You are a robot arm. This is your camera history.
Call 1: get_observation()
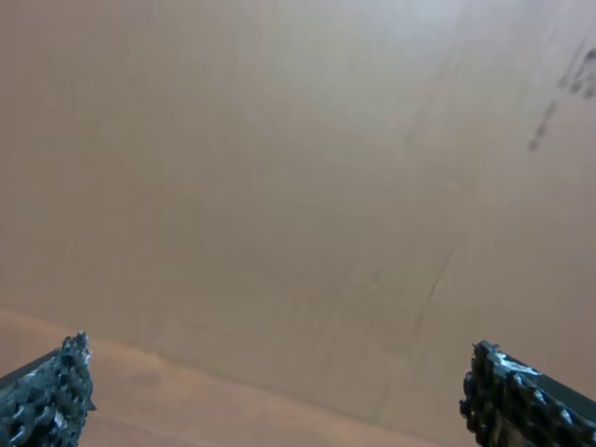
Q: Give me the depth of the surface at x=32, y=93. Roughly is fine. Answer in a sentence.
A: The range from the camera to the surface at x=32, y=93 is 56 centimeters.
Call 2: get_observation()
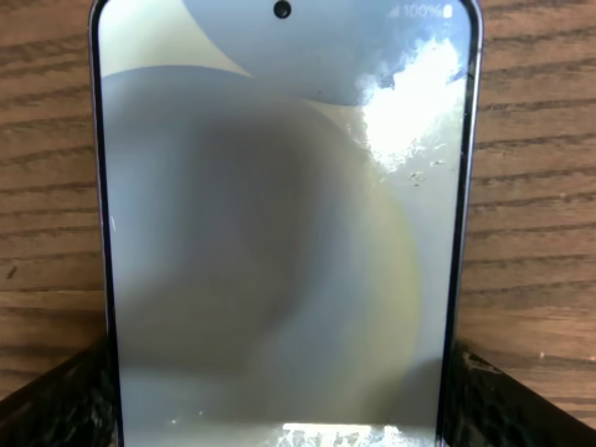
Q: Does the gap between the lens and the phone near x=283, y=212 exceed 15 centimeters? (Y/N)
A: N
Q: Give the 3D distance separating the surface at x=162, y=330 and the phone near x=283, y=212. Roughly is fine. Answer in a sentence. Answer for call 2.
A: The direct distance between the surface at x=162, y=330 and the phone near x=283, y=212 works out to 4 centimeters.
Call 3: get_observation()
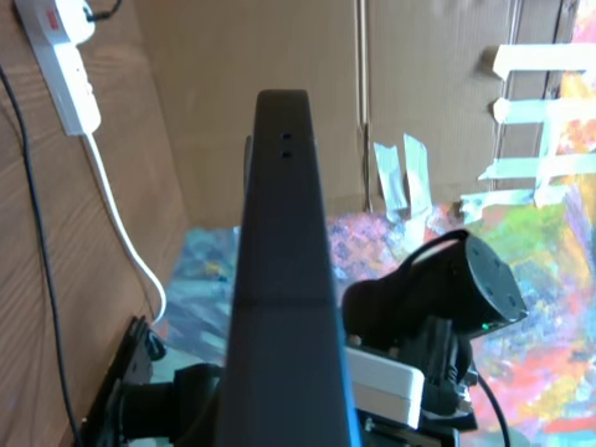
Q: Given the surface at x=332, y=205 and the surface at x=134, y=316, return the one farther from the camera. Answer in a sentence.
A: Of the surface at x=332, y=205 and the surface at x=134, y=316, the more remote from the camera is the surface at x=332, y=205.
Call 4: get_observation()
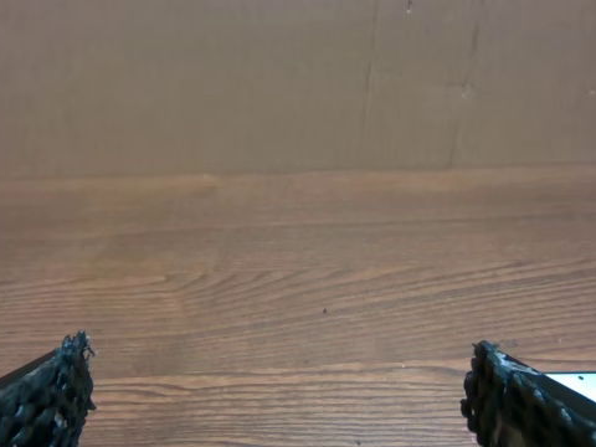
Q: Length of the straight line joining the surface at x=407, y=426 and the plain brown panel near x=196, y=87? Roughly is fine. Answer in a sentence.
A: The surface at x=407, y=426 and the plain brown panel near x=196, y=87 are 48 centimeters apart.
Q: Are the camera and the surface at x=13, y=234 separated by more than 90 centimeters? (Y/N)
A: N
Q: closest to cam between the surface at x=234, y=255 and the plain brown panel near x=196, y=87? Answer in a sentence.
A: In the depth comparison of the surface at x=234, y=255 and the plain brown panel near x=196, y=87, the closer one is the surface at x=234, y=255.
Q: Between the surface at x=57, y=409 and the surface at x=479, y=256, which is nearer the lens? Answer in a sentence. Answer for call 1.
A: Looking at the surface at x=479, y=256 and the surface at x=57, y=409, what sits nearer the lens is the surface at x=57, y=409.
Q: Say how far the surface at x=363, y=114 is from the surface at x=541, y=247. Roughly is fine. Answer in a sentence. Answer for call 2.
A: From the surface at x=363, y=114 to the surface at x=541, y=247 it is 6 centimeters.
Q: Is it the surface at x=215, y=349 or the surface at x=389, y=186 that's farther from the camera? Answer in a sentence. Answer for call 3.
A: Depth comparison of the surface at x=215, y=349 and the surface at x=389, y=186: the farther is the surface at x=215, y=349.
